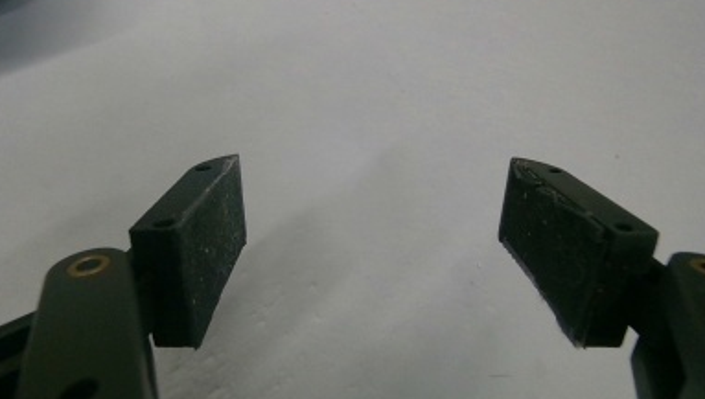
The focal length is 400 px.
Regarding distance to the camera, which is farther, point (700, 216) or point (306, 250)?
point (700, 216)

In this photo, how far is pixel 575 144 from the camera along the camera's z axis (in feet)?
0.59

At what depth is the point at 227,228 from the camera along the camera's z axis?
0.312ft

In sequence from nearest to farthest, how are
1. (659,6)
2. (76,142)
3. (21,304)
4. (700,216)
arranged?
(21,304)
(76,142)
(700,216)
(659,6)

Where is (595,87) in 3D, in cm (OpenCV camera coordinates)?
(12.1, -5.6, 19.8)

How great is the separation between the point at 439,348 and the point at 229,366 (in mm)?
66

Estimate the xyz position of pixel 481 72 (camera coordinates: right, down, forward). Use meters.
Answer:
(0.060, -0.059, 0.185)

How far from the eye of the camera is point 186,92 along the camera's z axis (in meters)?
0.15

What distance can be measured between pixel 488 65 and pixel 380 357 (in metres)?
0.14

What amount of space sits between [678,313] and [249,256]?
0.11m

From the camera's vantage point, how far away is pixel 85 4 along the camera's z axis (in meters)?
0.16

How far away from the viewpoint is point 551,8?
0.21 metres

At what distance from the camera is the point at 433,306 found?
136 mm

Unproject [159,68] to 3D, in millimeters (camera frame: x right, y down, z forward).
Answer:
(-74, -50, 152)

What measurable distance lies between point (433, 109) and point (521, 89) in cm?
4.9

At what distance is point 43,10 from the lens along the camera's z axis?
152 mm

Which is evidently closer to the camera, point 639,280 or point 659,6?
point 639,280

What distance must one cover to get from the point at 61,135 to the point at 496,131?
166 millimetres

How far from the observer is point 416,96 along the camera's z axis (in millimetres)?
172

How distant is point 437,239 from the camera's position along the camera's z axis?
0.15 m

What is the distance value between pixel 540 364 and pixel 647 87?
16.1 cm

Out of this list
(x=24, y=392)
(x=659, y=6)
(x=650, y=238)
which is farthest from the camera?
(x=659, y=6)

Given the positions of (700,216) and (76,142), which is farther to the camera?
(700,216)
